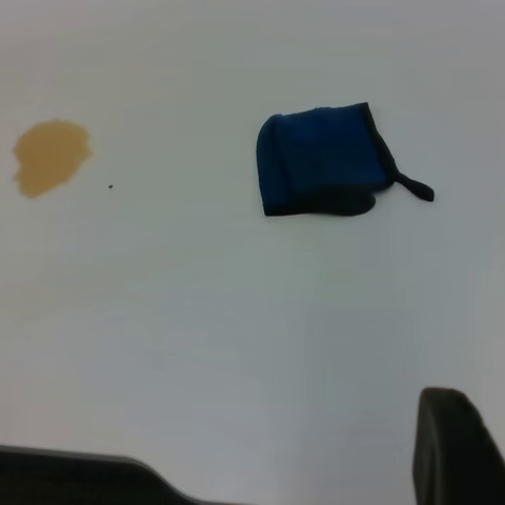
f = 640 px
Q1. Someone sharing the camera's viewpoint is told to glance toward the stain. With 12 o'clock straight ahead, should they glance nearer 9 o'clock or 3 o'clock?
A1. 9 o'clock

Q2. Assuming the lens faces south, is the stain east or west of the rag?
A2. east

